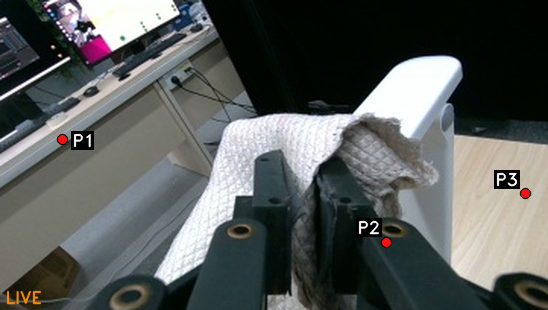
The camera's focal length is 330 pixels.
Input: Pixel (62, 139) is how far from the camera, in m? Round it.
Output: That's 1.3 m.
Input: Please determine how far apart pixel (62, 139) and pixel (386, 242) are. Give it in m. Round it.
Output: They're about 1.6 m apart.
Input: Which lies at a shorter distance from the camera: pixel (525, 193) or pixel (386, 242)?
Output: Going with pixel (386, 242).
